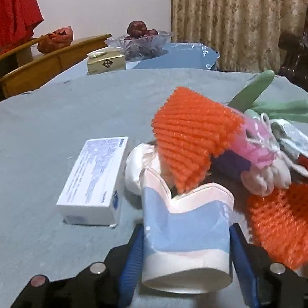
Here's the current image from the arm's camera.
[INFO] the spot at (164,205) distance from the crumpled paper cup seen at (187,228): 22mm
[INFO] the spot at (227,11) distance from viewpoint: 1741mm
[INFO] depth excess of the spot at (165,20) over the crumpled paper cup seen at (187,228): 2062mm
